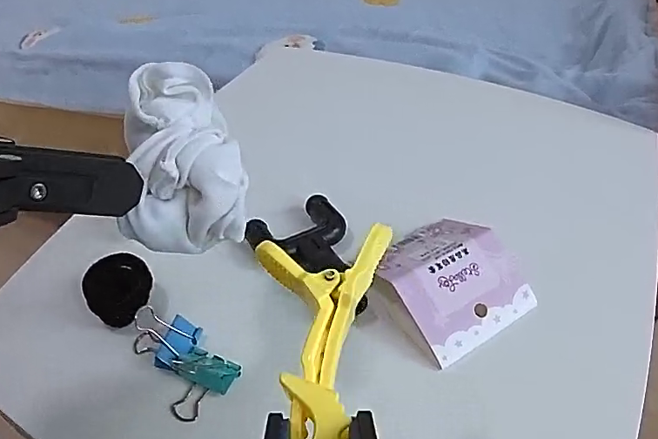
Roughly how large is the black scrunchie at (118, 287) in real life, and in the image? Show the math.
Physical size: about 3.6 cm
Opposite edges: (95, 313), (141, 259)
Size in pixels = sqrt((141 - 95)^2 + (313 - 259)^2) = 71 px
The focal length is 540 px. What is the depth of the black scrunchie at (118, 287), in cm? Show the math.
Depth = focal length * physical size / size in pixels = 540 * 3.6 / 71 = 27.4 cm
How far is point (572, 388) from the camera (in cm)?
21.6
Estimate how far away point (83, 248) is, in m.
0.30
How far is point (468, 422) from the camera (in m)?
0.21
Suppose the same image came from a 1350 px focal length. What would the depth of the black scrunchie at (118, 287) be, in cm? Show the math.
Depth = focal length * physical size / size in pixels = 1350 * 3.6 / 71 = 68.5 cm
